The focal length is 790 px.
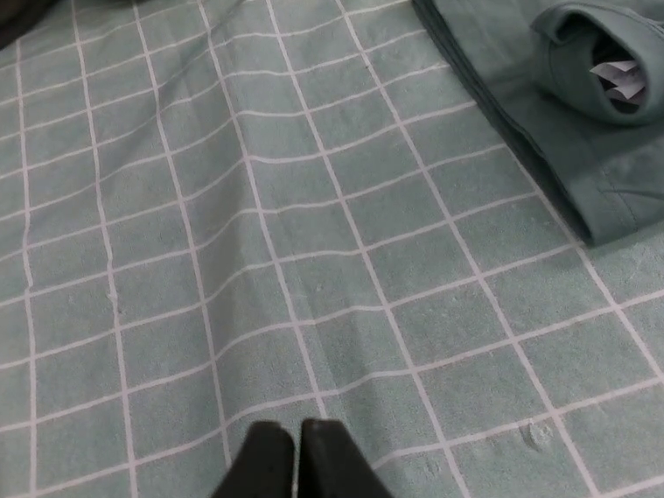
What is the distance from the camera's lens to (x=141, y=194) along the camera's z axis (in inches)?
18.50

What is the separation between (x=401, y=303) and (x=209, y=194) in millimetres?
139

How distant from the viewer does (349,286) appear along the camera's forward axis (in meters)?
0.398

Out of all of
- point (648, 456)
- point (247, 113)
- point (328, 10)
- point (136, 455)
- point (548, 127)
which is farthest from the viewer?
point (328, 10)

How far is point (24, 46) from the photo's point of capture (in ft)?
1.970

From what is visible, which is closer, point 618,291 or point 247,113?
point 618,291

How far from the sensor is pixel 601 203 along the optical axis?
1.268 ft

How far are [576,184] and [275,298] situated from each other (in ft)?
0.513

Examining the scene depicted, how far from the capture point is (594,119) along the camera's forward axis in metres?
0.413

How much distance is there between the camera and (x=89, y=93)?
0.547 meters

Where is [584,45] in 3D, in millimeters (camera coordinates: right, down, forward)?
(123, -99, 402)

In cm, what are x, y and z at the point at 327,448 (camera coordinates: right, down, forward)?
(-0.1, 2.6, 10.3)

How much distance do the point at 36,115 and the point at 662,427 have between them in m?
0.434

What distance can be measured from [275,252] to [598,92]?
0.578 ft

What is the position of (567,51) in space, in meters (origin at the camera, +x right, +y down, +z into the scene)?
(0.118, -0.099, 0.411)

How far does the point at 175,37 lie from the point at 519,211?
0.294 metres

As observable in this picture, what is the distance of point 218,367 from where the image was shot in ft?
1.241

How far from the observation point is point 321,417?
35.6cm

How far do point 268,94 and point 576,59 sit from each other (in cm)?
18.8

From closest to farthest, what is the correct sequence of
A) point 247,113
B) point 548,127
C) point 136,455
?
1. point 136,455
2. point 548,127
3. point 247,113

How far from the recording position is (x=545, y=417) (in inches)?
13.33

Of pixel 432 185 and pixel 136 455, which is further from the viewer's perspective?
pixel 432 185

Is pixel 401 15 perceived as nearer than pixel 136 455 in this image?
No
